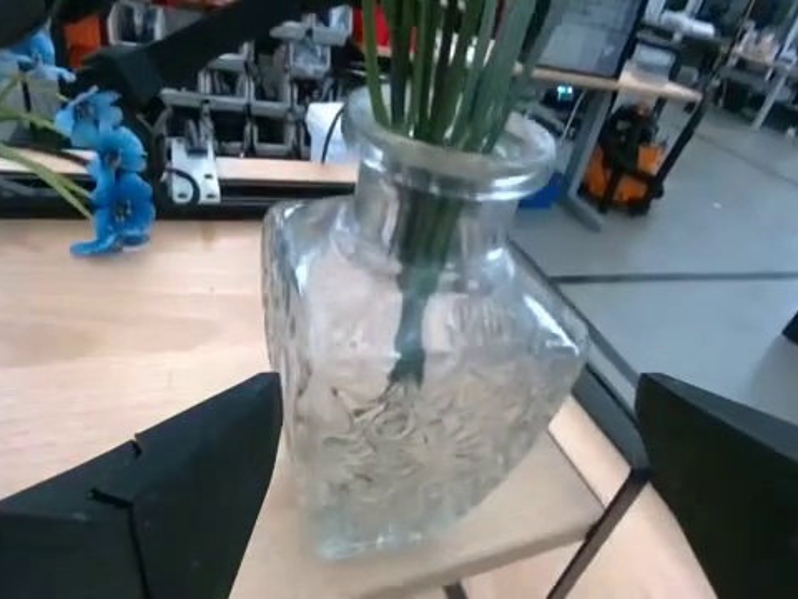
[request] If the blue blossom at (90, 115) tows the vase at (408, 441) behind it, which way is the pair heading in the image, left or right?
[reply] left
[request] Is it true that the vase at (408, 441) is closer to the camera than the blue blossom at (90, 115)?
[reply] yes
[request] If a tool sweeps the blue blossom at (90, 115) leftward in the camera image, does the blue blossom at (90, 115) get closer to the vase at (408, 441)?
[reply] no
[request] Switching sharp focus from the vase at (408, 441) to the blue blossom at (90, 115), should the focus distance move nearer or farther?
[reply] farther
